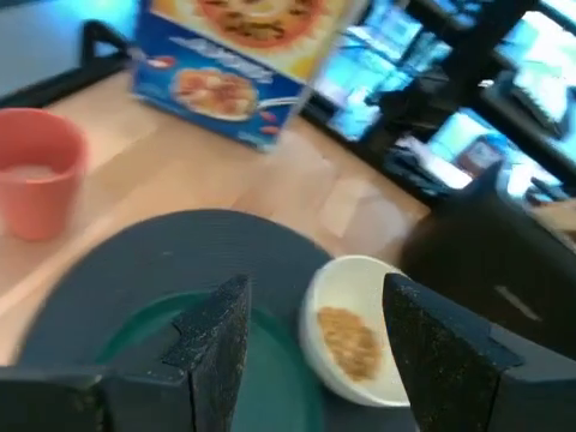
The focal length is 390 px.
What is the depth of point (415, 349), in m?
0.09
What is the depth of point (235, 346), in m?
0.09
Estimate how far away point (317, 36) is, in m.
0.46
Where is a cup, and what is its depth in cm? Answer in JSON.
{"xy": [27, 145], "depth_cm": 33.1}
